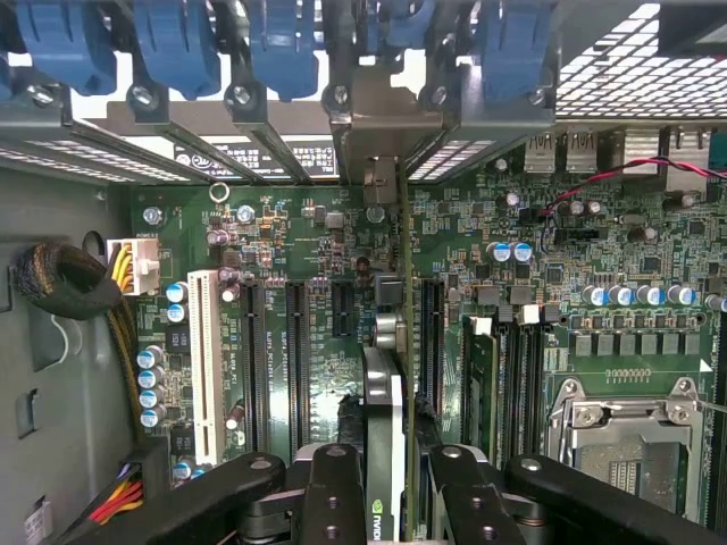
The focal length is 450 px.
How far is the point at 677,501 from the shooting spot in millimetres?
217

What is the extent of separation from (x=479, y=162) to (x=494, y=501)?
0.345ft

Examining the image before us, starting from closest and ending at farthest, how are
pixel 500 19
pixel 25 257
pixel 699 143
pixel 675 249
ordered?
pixel 500 19 < pixel 25 257 < pixel 699 143 < pixel 675 249

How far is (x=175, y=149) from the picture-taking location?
0.424 feet

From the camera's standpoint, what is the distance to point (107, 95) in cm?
9.2

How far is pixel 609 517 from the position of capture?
8.1cm

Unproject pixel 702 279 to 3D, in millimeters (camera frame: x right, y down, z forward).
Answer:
(161, 1, 209)

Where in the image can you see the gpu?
[383, 397]

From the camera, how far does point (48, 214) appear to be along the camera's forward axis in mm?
157

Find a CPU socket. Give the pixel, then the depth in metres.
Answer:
(618,421), 0.210 metres

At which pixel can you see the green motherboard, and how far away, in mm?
[329, 250], 204 mm

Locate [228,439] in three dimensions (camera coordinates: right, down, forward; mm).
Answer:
(-62, 76, 208)

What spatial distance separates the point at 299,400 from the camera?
0.209 meters

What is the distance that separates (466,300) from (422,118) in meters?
0.126

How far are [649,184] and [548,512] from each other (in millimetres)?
155

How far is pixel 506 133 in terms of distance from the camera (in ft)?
0.326

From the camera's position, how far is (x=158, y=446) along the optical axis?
19.9 centimetres

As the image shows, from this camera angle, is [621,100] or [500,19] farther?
[621,100]

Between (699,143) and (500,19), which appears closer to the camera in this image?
(500,19)

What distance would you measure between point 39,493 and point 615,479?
0.799 ft
